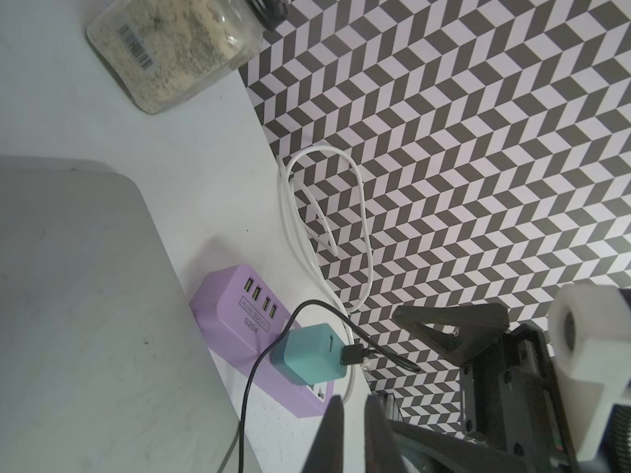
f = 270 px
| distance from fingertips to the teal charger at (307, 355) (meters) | 0.105 |
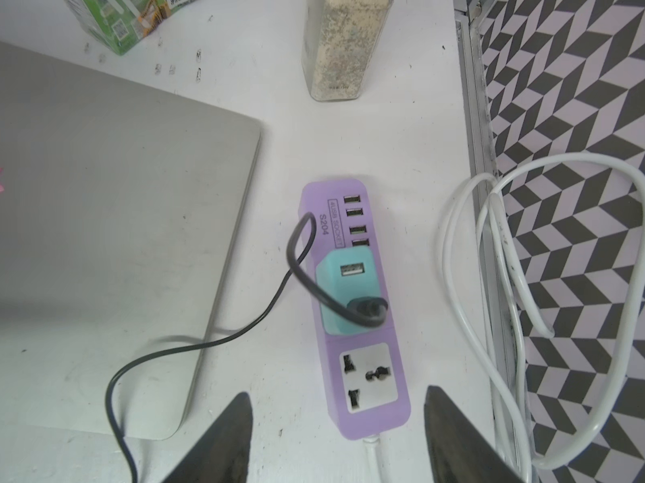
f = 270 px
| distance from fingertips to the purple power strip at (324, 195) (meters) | 0.138 |
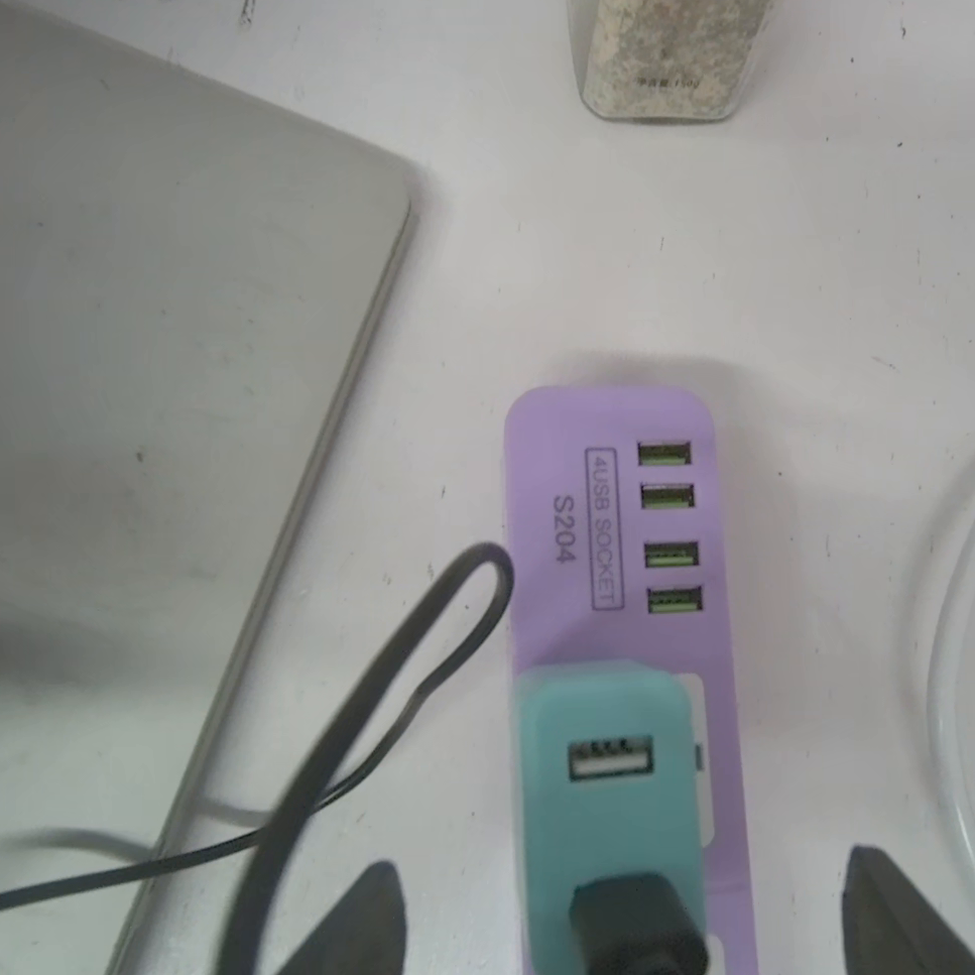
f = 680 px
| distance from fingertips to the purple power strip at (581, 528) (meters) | 0.074 |
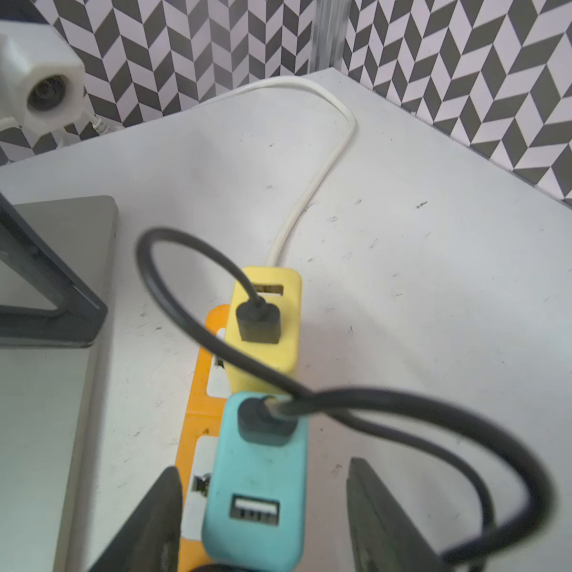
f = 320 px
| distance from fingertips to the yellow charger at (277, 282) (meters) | 0.060 |
